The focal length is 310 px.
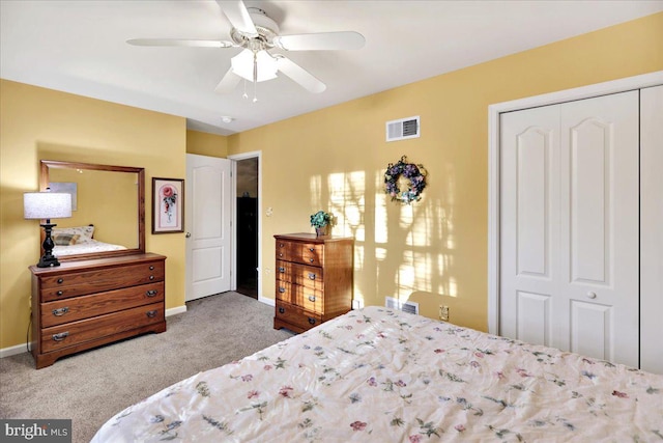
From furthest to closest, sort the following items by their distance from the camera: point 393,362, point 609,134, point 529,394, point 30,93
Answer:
point 30,93 > point 609,134 > point 393,362 > point 529,394

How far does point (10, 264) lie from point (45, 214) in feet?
2.13

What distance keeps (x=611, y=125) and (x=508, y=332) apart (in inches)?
64.4

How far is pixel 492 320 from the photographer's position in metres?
2.51

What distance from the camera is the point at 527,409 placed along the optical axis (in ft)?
3.59

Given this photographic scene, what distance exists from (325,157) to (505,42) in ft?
6.65

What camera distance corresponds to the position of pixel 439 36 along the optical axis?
2.14 metres

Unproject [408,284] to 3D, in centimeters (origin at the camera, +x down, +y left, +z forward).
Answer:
(61, -74, 300)

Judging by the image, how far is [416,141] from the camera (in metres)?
2.91

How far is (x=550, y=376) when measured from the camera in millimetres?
1317

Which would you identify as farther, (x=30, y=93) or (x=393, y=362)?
(x=30, y=93)

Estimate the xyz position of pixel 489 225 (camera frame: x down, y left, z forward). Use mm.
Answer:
(33, -1266, 2502)

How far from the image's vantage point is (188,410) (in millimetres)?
1075

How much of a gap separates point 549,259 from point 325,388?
6.57 feet

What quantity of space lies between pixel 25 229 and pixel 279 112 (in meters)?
2.79

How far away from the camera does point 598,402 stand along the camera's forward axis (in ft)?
3.72

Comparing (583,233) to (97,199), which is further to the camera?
(97,199)

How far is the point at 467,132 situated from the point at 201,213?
3.65 meters

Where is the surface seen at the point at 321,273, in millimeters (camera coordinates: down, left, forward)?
(513, 98, 3096)

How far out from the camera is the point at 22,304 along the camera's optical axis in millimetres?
2953

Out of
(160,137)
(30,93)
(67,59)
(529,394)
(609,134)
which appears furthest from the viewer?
(160,137)

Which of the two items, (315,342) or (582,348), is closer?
(315,342)

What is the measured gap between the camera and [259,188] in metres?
4.53
